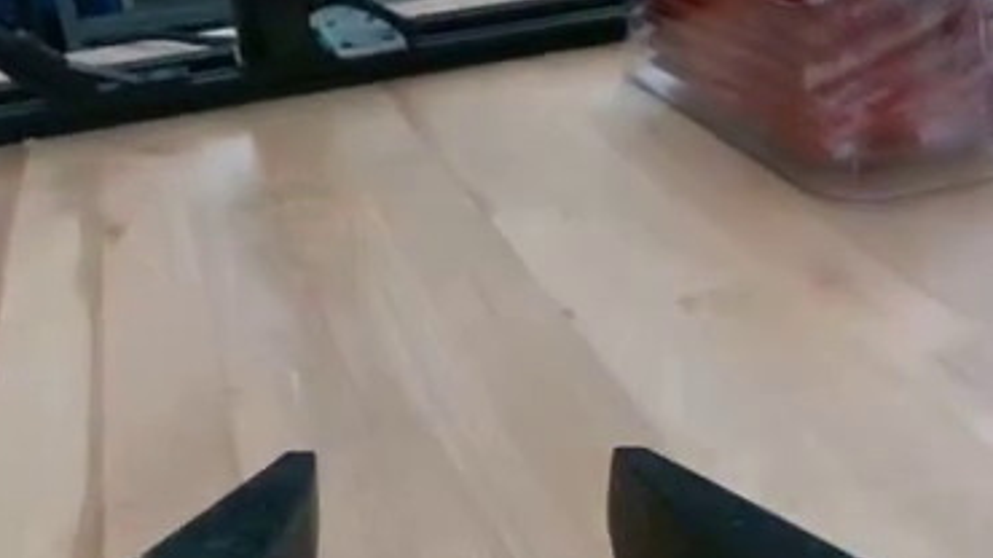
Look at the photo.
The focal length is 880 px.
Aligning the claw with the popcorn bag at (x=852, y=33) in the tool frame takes 19.7 cm to the right and 4.6 cm up.
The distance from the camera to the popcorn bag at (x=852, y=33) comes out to 38.1 cm.
